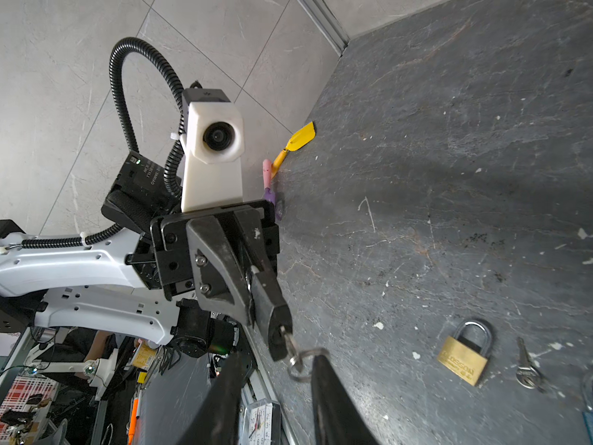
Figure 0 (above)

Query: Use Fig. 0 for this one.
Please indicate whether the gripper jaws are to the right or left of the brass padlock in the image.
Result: left
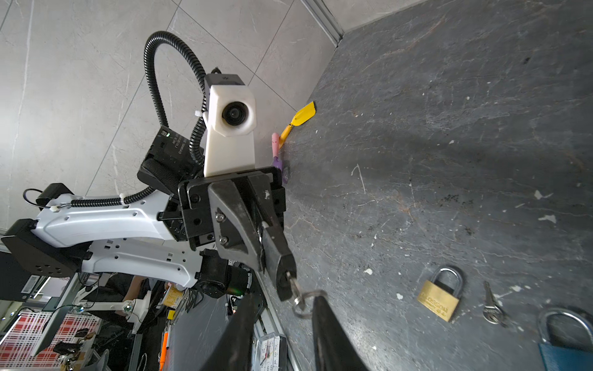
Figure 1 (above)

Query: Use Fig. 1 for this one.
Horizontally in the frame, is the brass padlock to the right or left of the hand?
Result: right
